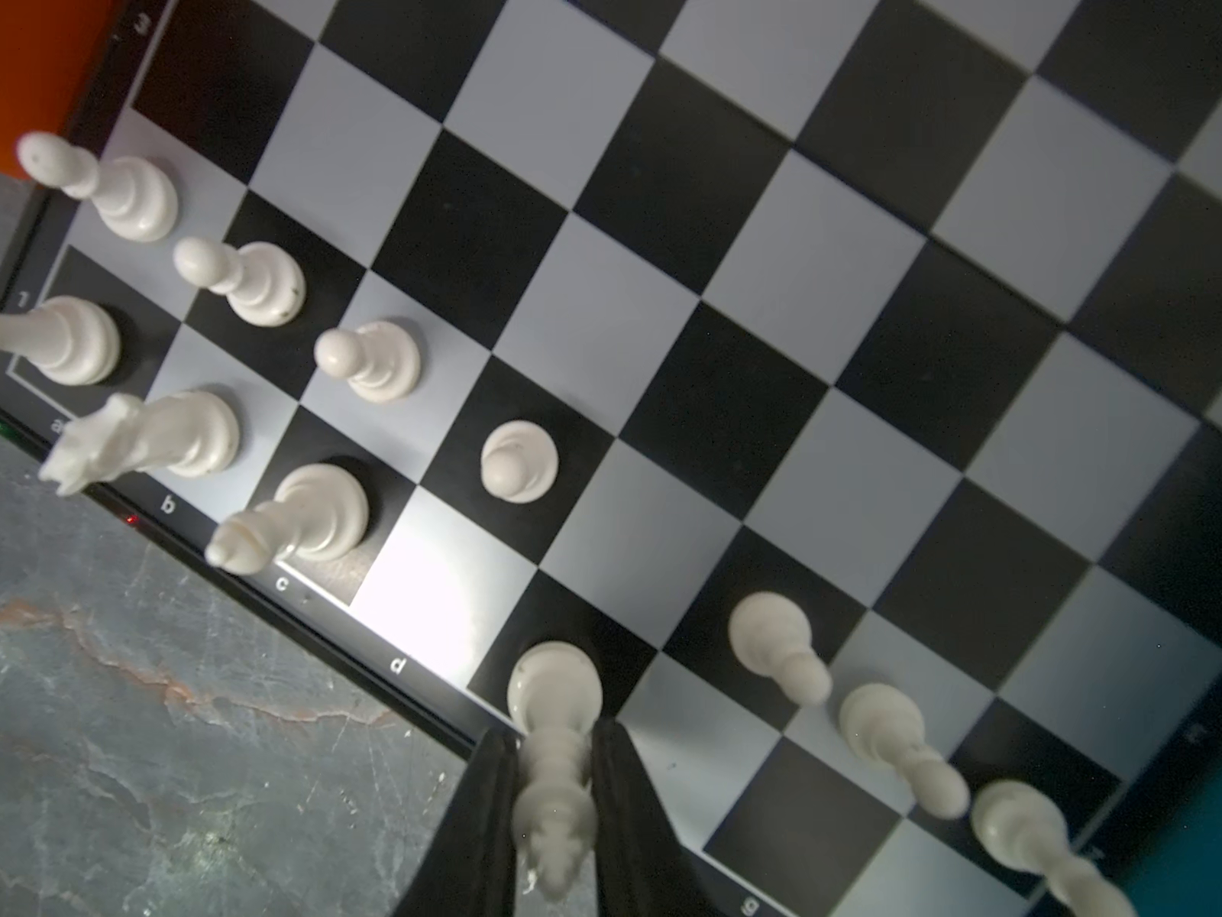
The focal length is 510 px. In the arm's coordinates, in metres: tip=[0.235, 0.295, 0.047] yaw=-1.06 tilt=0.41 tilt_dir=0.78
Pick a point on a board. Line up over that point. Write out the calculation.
Board: pixel (871, 272)
Where the gripper would land: (546, 750)
Gap right in the picture ≈ 0.063 m
Gap up in the picture ≈ 0.084 m
Picture right, in the arm's axes = (cos(yaw), sin(yaw)) = (cos(-1.06), sin(-1.06)) = (0.489, -0.872)
Picture up, in the arm's axes = (-sin(yaw), cos(yaw)) = (0.872, 0.489)
Move = gap right × picture right + gap up × picture up = 0.063 × (0.489, -0.872) + 0.084 × (0.872, 0.489) = (0.104, -0.014) m
Goal = tip + move = (0.235, 0.295) + (0.104, -0.014) = (0.339, 0.281) m
Length of the move = √(0.104² + (-0.014)²) = 0.105 m
Lined up already (within 0.02 m)? 0.105 ≥ 0.02, so no
